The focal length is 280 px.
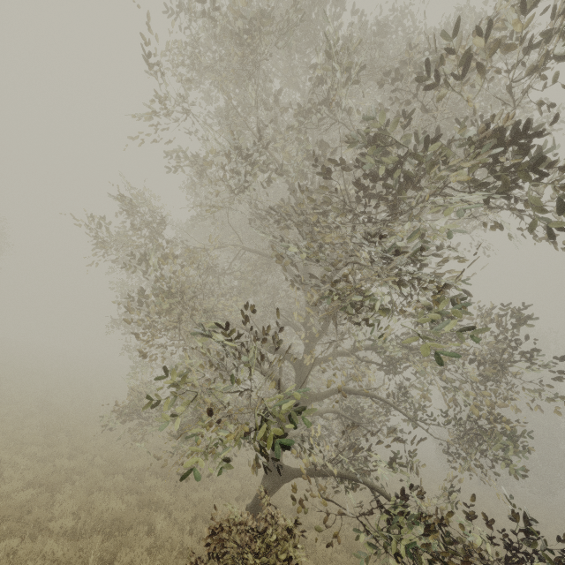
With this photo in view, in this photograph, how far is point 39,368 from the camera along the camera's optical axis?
27.2m

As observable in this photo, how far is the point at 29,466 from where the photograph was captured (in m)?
9.18

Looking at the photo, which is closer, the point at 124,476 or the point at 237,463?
the point at 124,476

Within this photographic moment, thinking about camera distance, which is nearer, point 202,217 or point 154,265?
point 154,265

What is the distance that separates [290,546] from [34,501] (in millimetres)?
7216

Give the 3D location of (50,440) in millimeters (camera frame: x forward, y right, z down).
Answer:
(10914, -8953, 6122)

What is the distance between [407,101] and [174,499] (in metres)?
12.3

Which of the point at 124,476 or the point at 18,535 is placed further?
the point at 124,476

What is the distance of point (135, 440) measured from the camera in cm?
1089

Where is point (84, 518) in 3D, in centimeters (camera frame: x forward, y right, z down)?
(705, -494, 589)

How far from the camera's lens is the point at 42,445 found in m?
10.6

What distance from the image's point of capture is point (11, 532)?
6363mm

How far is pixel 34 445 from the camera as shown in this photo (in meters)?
10.1

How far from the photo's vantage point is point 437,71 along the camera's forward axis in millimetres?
3270

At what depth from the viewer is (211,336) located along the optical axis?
3.91 m

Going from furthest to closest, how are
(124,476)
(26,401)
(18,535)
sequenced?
1. (26,401)
2. (124,476)
3. (18,535)

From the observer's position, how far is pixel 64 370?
2934cm

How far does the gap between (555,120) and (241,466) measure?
16.3 metres

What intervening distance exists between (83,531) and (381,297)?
30.6 feet

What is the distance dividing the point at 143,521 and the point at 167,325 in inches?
219

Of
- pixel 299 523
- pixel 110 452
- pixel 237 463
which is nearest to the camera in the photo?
pixel 299 523

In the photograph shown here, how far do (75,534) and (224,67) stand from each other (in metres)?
11.7

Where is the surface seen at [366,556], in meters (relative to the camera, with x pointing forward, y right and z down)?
(5.62, 1.68, 5.45)
